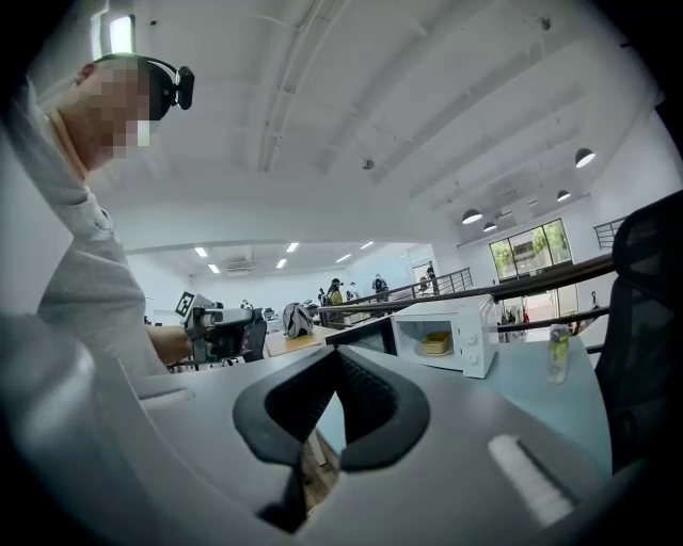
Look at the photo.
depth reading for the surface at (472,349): 0.43 meters
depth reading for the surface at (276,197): 2.57 meters
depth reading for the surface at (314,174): 3.06 meters
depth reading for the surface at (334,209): 3.17 meters
